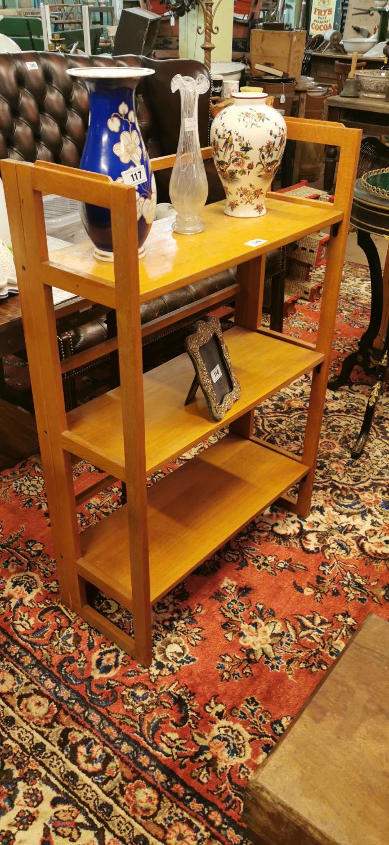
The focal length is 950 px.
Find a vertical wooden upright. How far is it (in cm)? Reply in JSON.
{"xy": [131, 409], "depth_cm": 160.0}
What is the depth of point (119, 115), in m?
1.59
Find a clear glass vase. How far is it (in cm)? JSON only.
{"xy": [189, 160], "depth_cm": 178.7}
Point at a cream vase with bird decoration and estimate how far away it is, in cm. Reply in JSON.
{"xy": [247, 151], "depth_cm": 184.8}
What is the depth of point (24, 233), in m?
1.62
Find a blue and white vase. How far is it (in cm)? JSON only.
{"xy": [116, 150], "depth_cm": 159.6}
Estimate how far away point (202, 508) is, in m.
2.10
